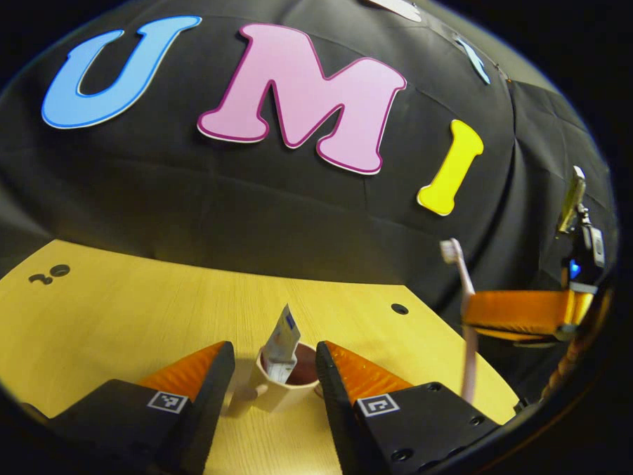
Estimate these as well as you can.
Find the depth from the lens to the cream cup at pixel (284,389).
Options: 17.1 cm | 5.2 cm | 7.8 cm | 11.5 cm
17.1 cm
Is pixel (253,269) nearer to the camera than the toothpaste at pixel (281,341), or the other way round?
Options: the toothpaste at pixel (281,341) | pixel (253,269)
the toothpaste at pixel (281,341)
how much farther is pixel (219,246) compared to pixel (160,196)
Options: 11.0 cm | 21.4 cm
11.0 cm
